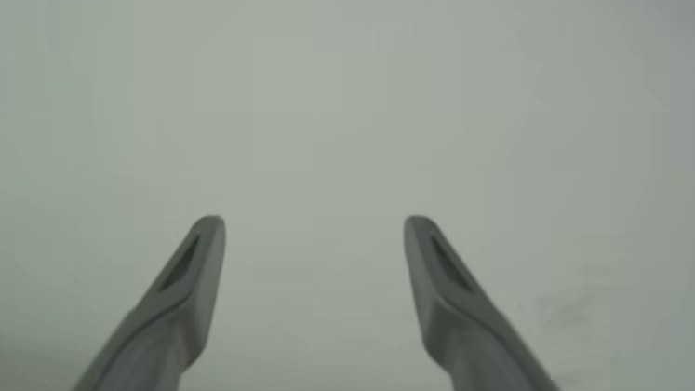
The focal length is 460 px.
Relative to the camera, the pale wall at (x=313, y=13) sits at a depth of 19.4 inches.
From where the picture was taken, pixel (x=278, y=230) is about 21.3 inches away.
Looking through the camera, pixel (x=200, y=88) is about 20.1 inches away.
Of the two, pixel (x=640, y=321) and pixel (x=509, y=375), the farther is pixel (x=640, y=321).
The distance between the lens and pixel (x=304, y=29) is 19.6 inches.
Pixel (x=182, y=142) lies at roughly 20.6 inches from the camera.
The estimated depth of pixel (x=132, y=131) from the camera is 20.5 inches.
